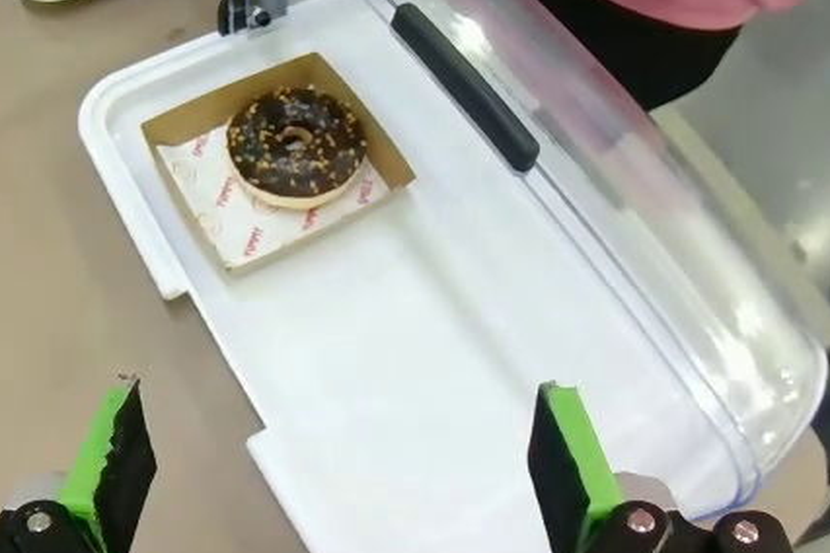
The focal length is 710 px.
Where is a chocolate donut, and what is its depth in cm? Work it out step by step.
Location: (297, 143)
Opposite edges: (241, 174), (356, 117)
Size in the image = √((356 − 241)² + (174 − 117)²) = 128 px
Real size ≈ 9.0 cm
Depth = focal length × real size ÷ size in the image = 710 × 9.0 ÷ 128 = 49.9 cm
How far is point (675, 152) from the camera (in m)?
0.323
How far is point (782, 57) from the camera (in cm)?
192.0
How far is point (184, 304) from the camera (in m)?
0.444
